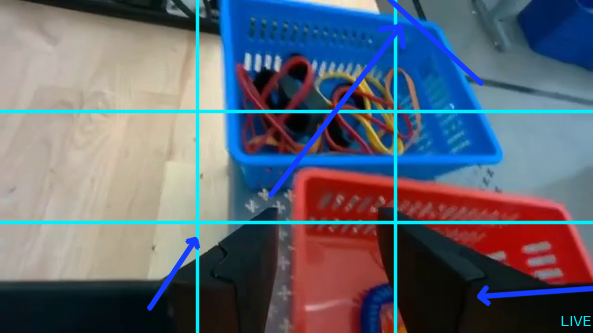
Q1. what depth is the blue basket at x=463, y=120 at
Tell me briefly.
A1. Looks like 187 mm.

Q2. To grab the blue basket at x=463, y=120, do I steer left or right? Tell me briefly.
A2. I'd say right.

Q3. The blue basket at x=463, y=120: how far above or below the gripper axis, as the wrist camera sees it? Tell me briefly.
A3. Should be 18 mm up.

